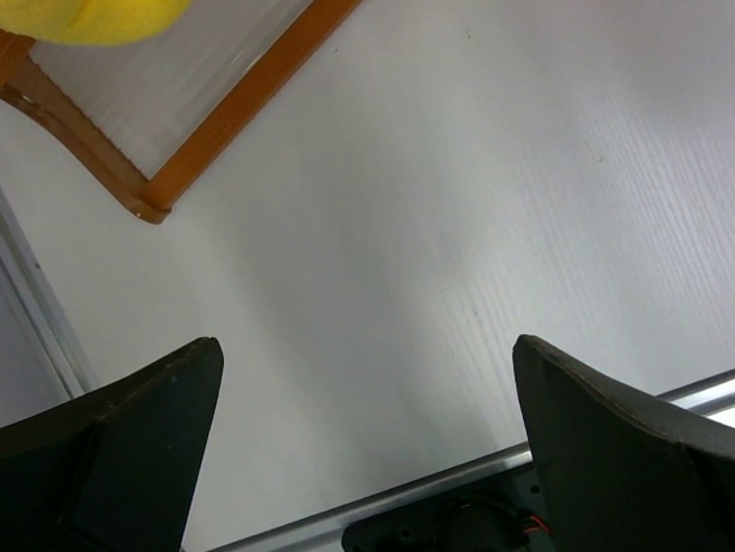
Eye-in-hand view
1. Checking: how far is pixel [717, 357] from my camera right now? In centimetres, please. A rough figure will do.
Estimated at 35 cm.
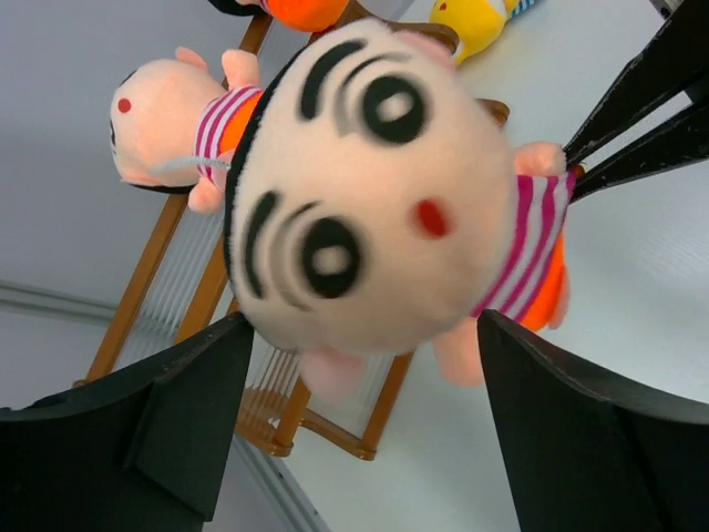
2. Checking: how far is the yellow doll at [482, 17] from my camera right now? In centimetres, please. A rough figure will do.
Estimated at 57 cm.
